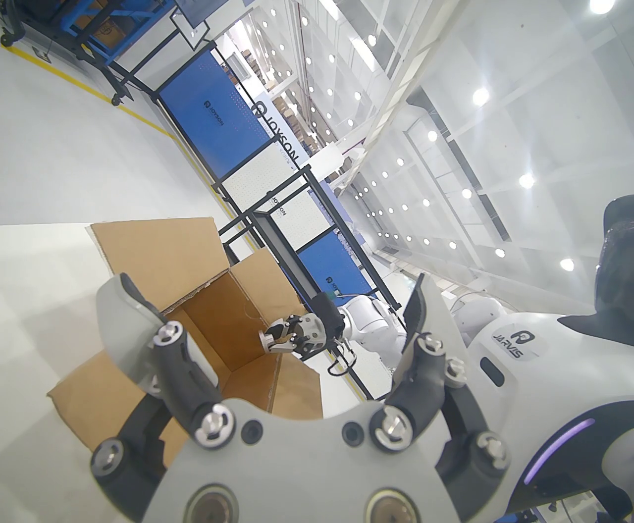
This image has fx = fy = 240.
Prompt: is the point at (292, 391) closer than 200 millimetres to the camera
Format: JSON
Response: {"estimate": false}

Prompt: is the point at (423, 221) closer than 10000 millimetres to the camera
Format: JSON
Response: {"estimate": true}

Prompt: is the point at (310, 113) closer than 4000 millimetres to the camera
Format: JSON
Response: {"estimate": false}

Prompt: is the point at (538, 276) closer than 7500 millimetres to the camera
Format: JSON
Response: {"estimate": true}

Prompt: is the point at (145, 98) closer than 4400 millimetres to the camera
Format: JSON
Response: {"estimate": true}

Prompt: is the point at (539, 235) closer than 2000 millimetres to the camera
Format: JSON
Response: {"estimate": false}

